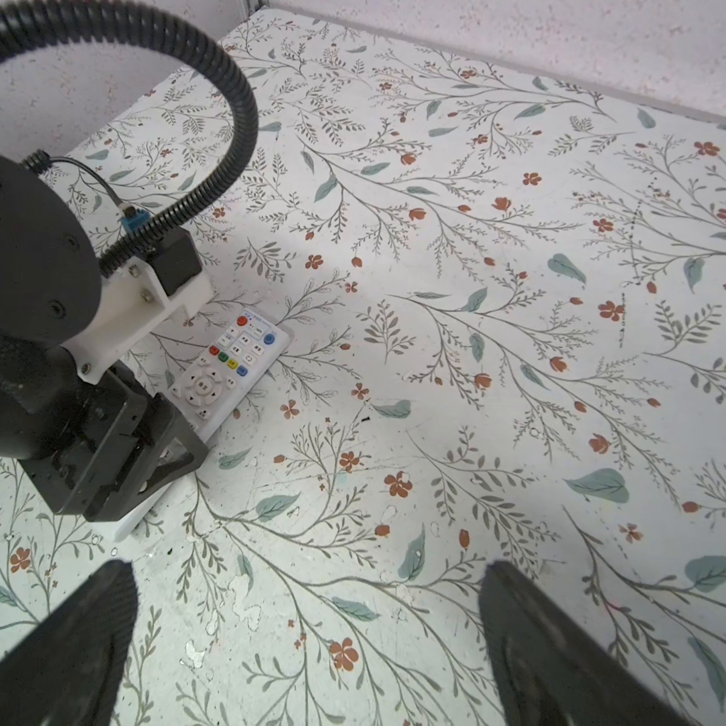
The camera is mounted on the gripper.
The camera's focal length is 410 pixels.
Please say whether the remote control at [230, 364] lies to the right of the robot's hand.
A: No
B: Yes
A
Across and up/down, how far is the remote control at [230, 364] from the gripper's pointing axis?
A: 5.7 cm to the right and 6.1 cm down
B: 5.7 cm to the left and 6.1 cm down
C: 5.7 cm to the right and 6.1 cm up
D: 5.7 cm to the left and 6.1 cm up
B
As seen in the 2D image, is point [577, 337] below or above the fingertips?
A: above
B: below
A
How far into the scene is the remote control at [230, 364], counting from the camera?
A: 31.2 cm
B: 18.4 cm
A
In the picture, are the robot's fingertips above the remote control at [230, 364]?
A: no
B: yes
A
